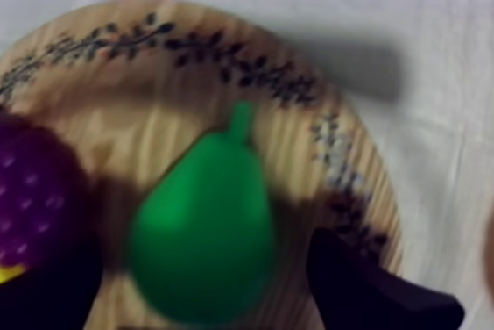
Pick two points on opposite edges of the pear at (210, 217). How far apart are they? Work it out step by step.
Real size ≈ 5.8 cm
Edge pixels: (129, 234), (270, 206)
Size in the image = √((270 - 129)² + (234 - 206)²) = 144 px
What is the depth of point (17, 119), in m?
0.17
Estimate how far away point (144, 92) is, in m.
0.17
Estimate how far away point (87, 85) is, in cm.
17.2
